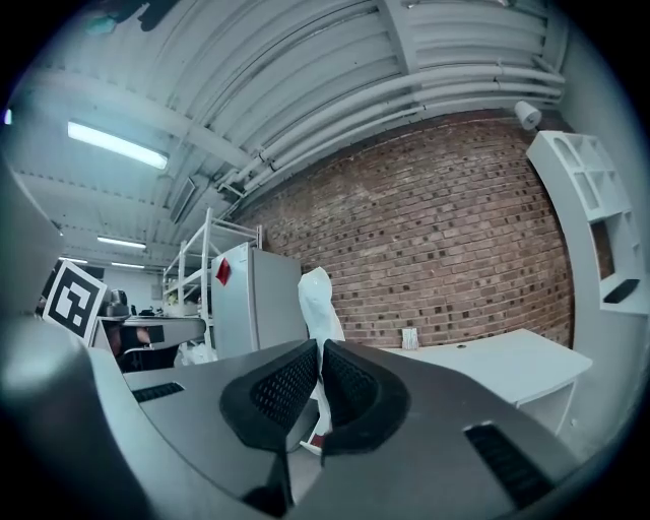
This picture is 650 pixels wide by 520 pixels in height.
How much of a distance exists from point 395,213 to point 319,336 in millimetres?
1131

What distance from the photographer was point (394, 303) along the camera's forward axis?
964mm

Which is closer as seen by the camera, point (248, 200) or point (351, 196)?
point (351, 196)

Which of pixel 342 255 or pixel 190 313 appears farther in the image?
pixel 190 313

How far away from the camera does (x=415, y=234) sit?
940 mm

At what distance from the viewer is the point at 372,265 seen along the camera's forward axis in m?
1.068

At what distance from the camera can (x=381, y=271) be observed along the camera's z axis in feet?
3.382

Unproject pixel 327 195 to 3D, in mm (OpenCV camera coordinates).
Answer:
(37, -622, 1317)

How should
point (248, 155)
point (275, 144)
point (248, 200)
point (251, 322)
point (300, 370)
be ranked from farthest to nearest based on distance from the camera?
1. point (248, 200)
2. point (248, 155)
3. point (275, 144)
4. point (251, 322)
5. point (300, 370)

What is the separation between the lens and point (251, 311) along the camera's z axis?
2.567ft

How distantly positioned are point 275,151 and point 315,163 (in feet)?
1.422

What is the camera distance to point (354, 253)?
3.744 feet

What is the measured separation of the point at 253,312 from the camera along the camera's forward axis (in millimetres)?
791

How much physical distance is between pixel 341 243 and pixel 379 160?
0.781 metres

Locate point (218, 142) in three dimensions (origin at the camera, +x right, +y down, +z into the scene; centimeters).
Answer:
(-108.6, -126.6, 116.2)

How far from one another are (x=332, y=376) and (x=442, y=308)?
1055mm

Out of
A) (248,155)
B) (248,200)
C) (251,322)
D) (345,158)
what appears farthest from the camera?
(248,200)

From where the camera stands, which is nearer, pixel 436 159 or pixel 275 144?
pixel 436 159

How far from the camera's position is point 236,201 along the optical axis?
1808 mm

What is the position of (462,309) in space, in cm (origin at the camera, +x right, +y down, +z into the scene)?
(86.6, 27.9, 74.2)

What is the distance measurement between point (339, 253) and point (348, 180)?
25.69 inches

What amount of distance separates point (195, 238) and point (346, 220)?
146.0cm

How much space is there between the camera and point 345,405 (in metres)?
0.074
